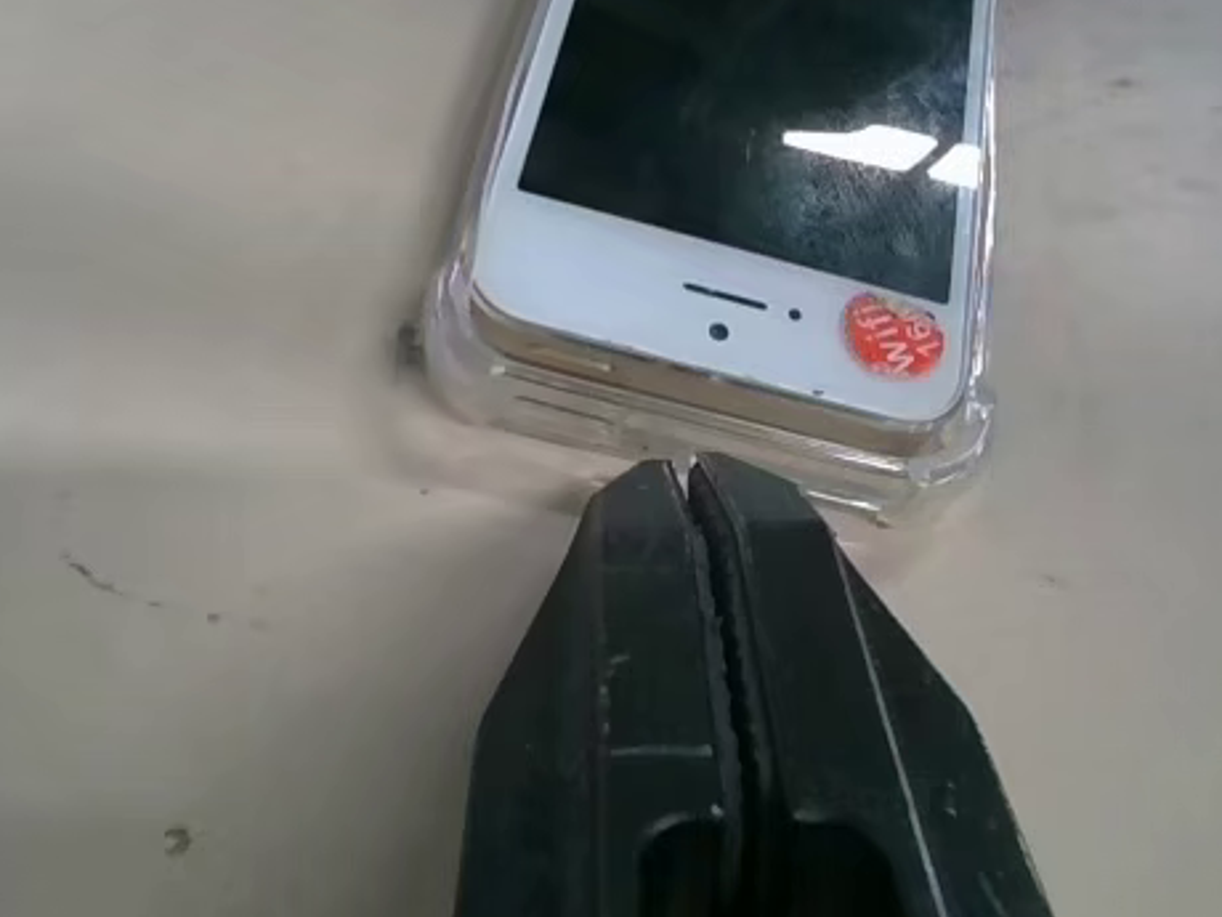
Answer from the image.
the red sticker at <893, 338> to the white smartphone at <734, 187> dist: 1in
